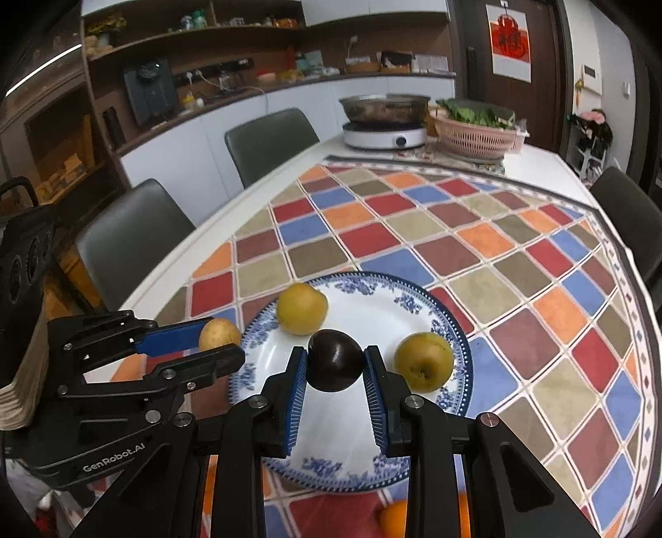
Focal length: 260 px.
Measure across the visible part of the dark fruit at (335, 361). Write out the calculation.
Physical size ≈ 2.9 cm
Edges: (334, 392), (337, 330)
Apparent size = √((337 - 334)² + (392 - 330)²) = 62 px
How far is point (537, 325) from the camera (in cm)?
20.7
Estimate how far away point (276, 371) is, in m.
0.222
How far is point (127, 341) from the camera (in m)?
0.117
